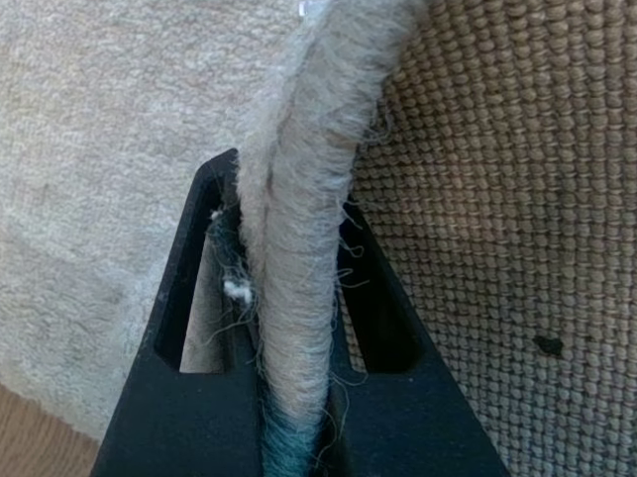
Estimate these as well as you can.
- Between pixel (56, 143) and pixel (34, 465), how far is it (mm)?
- Approximately 254 mm.
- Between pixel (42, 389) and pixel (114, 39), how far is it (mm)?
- Approximately 228 mm.
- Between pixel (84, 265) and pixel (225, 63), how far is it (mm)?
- Approximately 140 mm.
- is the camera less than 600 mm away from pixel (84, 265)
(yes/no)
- Yes.
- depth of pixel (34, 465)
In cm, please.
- Approximately 43.5 cm.
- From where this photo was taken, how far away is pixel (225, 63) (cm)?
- Approximately 26.9 cm.
